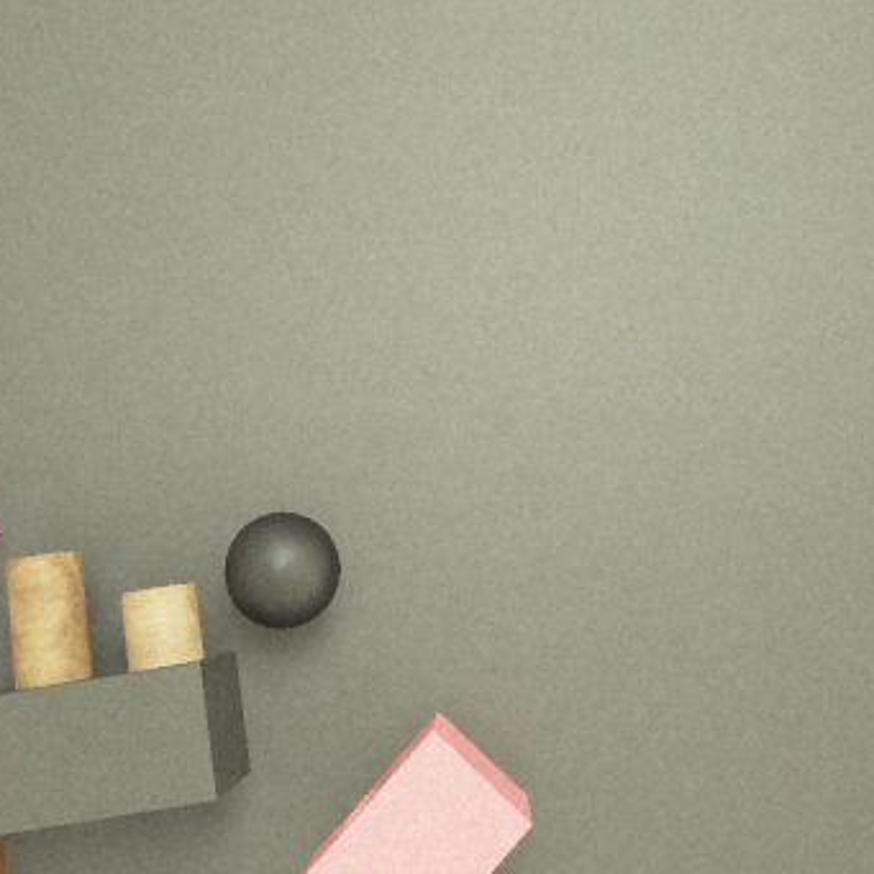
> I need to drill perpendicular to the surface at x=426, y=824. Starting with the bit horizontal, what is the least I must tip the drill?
90 degrees
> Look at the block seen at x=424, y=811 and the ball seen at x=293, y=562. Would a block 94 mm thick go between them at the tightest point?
no
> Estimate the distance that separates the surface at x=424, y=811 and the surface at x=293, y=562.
94 mm
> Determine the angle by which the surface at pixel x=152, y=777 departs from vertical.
90 degrees
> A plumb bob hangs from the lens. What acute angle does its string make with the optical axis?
8 degrees
